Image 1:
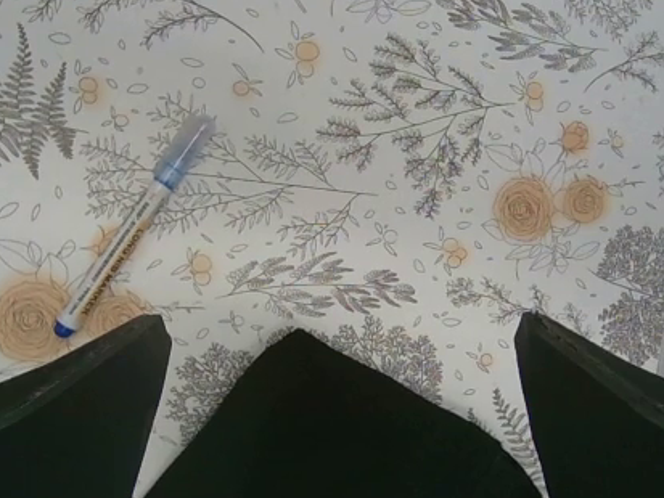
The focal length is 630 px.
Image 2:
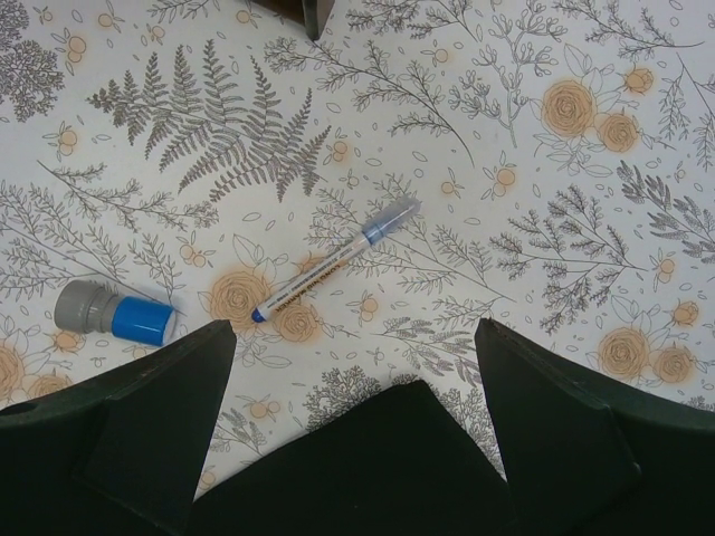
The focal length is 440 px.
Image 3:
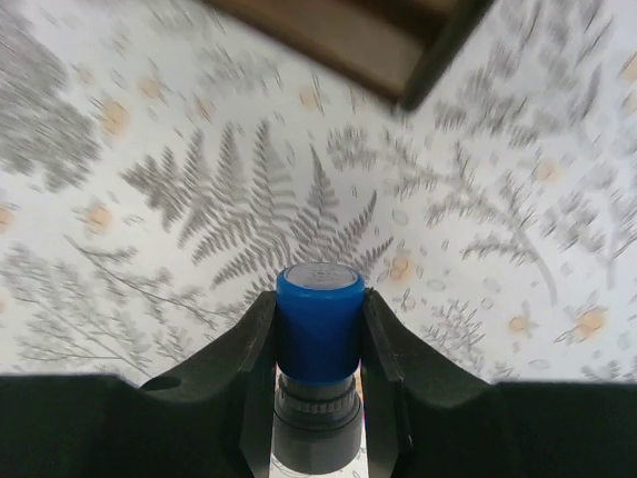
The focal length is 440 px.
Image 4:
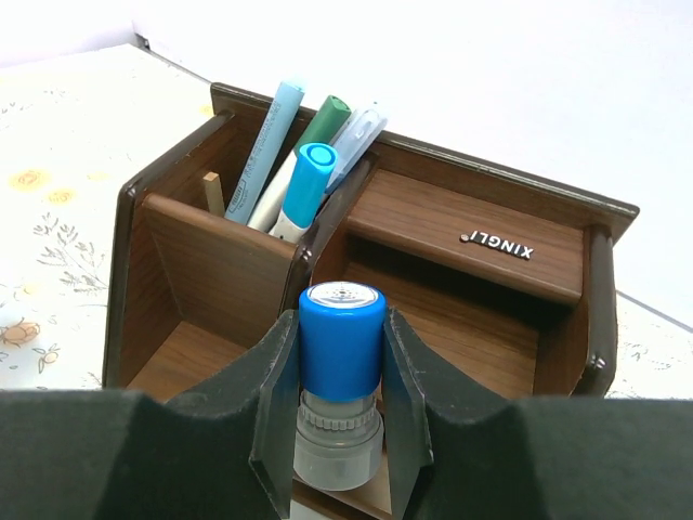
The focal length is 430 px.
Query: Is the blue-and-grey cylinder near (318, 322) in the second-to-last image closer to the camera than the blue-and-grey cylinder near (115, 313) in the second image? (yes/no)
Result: yes
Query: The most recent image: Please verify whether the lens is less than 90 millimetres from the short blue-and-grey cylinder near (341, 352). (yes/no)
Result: no
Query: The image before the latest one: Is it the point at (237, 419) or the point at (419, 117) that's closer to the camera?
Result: point at (237, 419)
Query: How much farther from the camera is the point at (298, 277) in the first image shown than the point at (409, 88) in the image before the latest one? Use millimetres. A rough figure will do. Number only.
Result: 162
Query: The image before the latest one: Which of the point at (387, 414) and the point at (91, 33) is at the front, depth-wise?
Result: point at (387, 414)
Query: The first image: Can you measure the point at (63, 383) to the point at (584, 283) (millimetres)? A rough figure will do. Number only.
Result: 348
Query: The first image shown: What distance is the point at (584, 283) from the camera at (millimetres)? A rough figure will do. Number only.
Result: 386
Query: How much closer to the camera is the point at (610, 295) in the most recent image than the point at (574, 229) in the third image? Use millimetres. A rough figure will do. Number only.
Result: 90
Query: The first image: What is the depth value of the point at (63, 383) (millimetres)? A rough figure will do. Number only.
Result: 99
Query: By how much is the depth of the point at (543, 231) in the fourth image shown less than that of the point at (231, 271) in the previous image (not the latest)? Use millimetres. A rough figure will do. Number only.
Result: 76
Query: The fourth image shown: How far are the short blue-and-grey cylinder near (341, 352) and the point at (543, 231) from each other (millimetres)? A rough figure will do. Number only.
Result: 113
